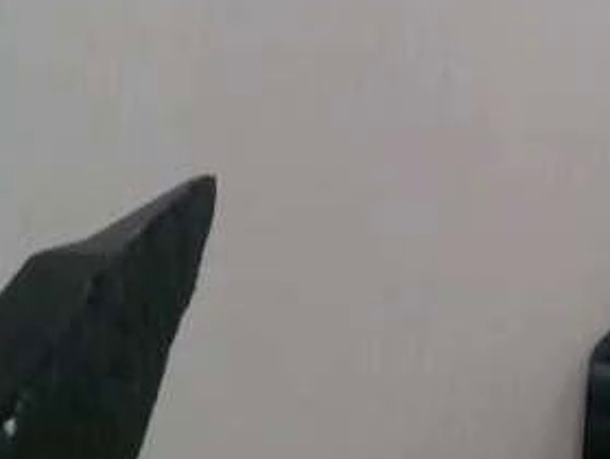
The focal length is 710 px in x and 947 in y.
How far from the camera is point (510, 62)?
16.70 inches

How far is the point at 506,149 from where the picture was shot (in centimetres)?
42.9

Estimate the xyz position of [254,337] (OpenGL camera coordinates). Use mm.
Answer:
(-29, -49, -451)

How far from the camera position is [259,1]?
433mm

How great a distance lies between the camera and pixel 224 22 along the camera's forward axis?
435 mm

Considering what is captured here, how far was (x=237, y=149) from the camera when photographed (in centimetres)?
44.2

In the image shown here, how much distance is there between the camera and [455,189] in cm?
43.4

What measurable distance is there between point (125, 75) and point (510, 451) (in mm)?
293

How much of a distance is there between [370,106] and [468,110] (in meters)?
0.061

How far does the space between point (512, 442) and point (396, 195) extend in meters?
0.141

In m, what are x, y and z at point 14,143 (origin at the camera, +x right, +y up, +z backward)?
(-0.166, 0.039, -0.450)

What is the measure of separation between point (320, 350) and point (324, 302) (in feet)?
0.075

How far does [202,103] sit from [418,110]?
13.0 cm

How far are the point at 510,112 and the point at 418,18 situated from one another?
7.2 centimetres

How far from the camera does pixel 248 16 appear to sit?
43.4 cm

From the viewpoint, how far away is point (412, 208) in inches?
17.20

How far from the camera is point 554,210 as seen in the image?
1.409 feet

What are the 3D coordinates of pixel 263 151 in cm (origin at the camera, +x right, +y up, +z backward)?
(-2.3, 3.6, -44.1)
